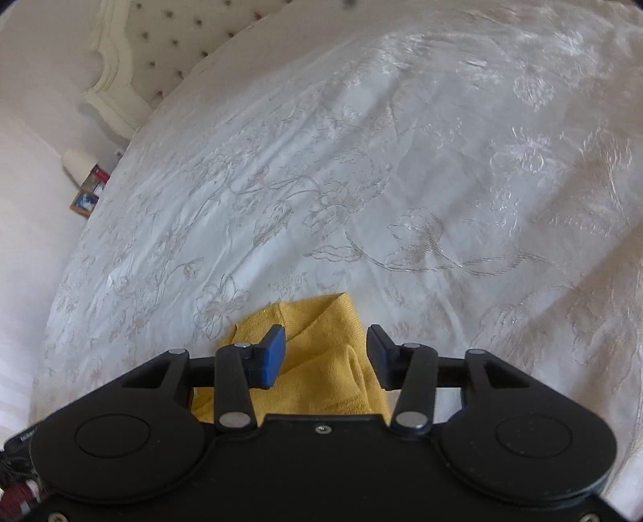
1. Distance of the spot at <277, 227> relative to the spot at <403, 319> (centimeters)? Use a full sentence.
The vector from the spot at <403, 319> to the spot at <277, 227> has a length of 16.5 centimeters.
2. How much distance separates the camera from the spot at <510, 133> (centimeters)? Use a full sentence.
The camera depth at the spot at <510, 133> is 20.8 centimeters.
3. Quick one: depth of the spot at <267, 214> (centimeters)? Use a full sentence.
The spot at <267, 214> lies at roughly 32.2 centimeters from the camera.
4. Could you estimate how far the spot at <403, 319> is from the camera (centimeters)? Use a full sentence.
In camera coordinates, the spot at <403, 319> has a depth of 19.3 centimeters.
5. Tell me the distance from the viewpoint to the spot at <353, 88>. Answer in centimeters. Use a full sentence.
The camera depth at the spot at <353, 88> is 38.8 centimeters.
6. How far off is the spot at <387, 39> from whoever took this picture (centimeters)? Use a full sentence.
The image puts the spot at <387, 39> at a depth of 44.0 centimeters.
